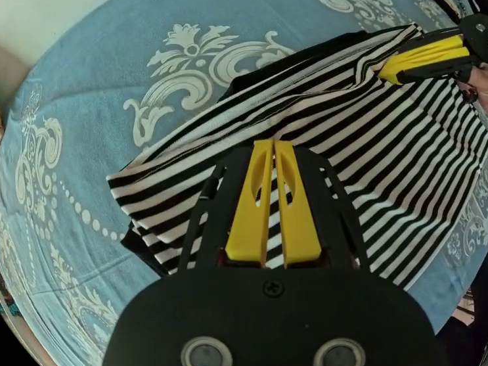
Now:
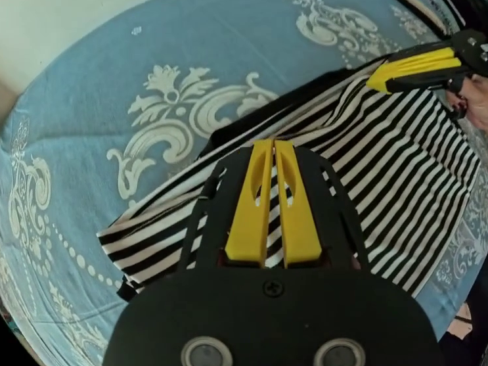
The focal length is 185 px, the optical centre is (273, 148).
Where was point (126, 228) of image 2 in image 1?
[138, 173]
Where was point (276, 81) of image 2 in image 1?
[294, 39]
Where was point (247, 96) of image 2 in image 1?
[266, 51]
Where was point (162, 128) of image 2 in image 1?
[181, 78]
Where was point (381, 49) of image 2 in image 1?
[396, 21]
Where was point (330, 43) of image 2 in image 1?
[346, 10]
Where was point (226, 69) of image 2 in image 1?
[246, 28]
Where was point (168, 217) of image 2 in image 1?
[184, 160]
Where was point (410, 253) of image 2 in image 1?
[425, 218]
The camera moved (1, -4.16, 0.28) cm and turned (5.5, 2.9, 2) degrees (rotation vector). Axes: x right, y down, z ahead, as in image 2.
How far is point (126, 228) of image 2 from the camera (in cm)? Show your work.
In image 1: (138, 173)
Lens distortion: too large to triangulate
Estimated depth ≈ 15.3 cm
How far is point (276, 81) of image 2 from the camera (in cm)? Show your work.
In image 1: (294, 39)
Lens distortion: too large to triangulate
Estimated depth ≈ 26.9 cm
